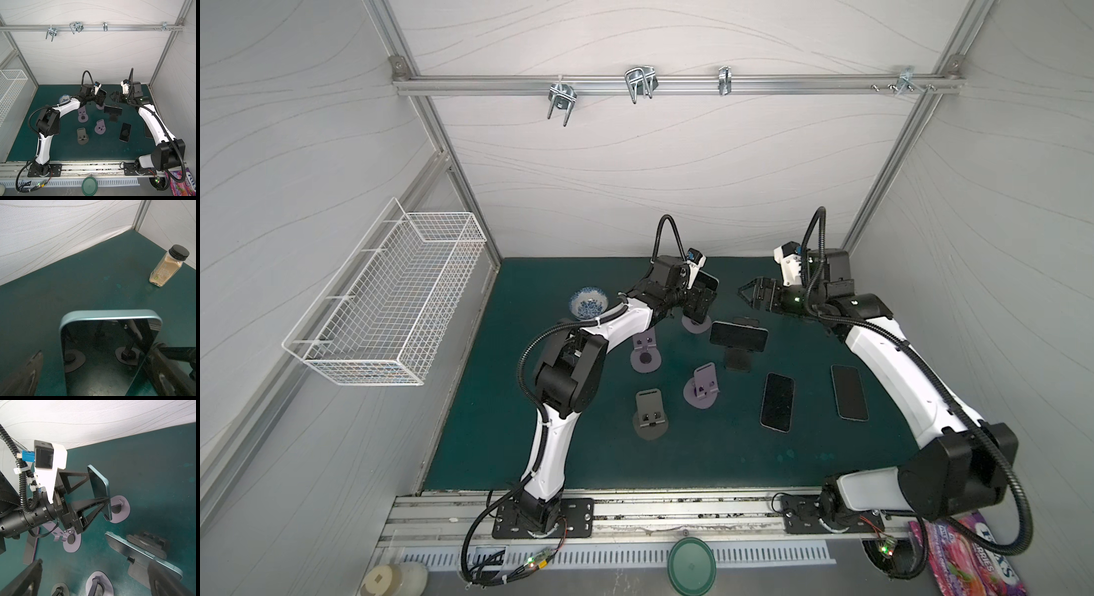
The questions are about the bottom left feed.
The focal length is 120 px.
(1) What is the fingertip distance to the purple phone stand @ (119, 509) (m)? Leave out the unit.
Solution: 0.287
